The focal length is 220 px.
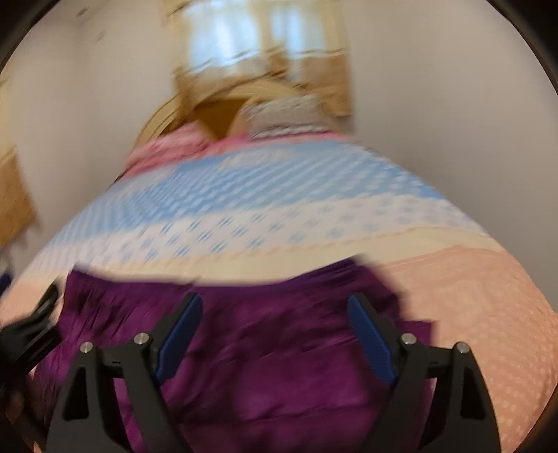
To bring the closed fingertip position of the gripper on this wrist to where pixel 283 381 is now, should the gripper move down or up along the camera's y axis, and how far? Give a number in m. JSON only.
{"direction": "down", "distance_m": 0.086}

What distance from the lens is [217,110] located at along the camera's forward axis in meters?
1.403

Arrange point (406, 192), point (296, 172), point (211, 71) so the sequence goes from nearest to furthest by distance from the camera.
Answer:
point (406, 192) → point (296, 172) → point (211, 71)

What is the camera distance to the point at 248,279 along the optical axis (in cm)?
30.3

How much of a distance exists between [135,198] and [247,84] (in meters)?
1.205

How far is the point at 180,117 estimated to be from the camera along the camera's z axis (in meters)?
1.393

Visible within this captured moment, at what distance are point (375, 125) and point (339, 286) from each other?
175.5cm

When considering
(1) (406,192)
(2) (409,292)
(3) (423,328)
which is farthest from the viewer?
(1) (406,192)

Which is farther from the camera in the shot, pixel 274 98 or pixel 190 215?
pixel 274 98

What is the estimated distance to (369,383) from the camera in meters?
0.138

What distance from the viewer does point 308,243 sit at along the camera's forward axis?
0.354 meters

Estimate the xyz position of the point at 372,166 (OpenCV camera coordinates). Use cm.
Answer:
(33.5, -24.4, 63.7)

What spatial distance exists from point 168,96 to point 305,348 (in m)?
1.927

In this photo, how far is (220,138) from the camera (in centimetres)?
154.0

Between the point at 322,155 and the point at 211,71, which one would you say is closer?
the point at 322,155

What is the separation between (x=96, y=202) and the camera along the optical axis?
2.750 ft

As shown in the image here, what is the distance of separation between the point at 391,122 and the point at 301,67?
0.863m

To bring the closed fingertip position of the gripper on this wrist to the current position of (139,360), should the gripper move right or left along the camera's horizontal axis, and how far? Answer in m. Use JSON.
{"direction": "left", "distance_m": 0.046}

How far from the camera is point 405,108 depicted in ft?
4.089

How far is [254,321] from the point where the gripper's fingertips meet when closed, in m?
0.092

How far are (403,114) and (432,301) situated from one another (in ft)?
5.846

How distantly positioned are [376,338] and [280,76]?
5.738ft

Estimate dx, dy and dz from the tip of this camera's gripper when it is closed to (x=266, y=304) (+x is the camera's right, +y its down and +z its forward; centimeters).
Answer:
(-0.8, 3.3, 9.3)

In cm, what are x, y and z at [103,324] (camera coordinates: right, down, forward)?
(-23.1, 11.7, 20.7)

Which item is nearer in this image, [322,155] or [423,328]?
[423,328]

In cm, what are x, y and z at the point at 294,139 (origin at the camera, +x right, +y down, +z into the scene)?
(12.4, -56.0, 112.1)

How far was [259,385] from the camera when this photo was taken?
6.05 inches
